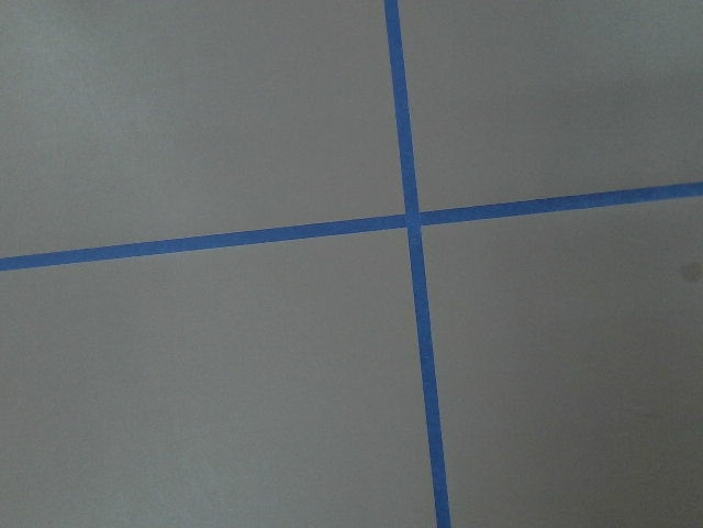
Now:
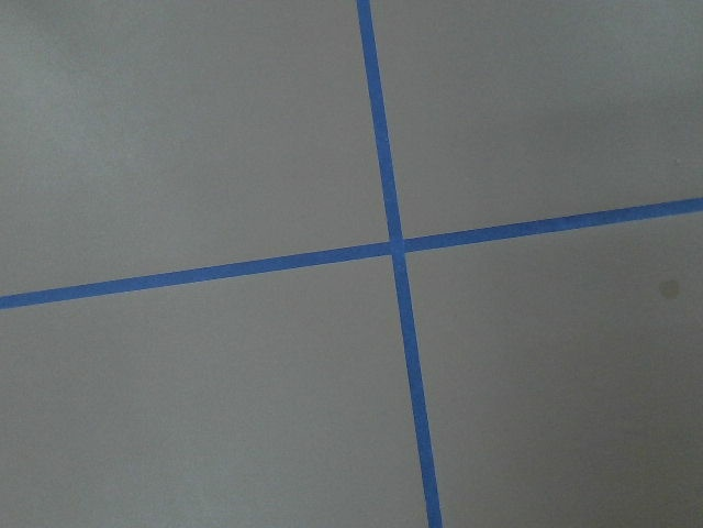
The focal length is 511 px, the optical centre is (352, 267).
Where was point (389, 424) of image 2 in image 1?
[398, 398]
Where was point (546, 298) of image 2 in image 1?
[563, 277]
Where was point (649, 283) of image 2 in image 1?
[669, 264]
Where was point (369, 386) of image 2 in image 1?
[379, 360]
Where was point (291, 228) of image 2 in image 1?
[305, 197]
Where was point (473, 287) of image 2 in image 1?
[490, 263]
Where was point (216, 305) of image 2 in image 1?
[227, 273]
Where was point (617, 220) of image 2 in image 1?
[640, 199]
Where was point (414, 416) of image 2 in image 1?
[424, 391]
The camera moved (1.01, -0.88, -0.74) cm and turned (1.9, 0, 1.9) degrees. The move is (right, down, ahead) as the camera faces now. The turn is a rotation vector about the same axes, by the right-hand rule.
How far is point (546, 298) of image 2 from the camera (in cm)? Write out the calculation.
Match in image 1: (563, 277)
Lens distortion: small
With the camera's turn undone = (563, 277) rotated by (-1.9, 0, -1.9) degrees = (564, 287)
Shift in x = 564 - 546 = 18 px
Pixels from centre = 564 - 352 = 212 px
Depth = (focal length * move right - pixels from centre * move ahead) / shift = (511 * 1.01 - 212 * (-0.74)) / 18 = (516.11 - (-156.88)) / 18 = 672.99 / 18 = 37.4 cm
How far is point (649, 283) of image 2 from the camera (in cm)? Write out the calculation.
Match in image 1: (669, 264)
Lens distortion: small
With the camera's turn undone = (669, 264) rotated by (-1.9, 0, -1.9) degrees = (669, 270)
Shift in x = 669 - 649 = 20 px
Pixels from centre = 669 - 352 = 317 px
Depth = (focal length * move right - pixels from centre * move ahead) / shift = (511 * 1.01 - 317 * (-0.74)) / 20 = (516.11 - (-234.58)) / 20 = 750.69 / 20 = 37.5 cm
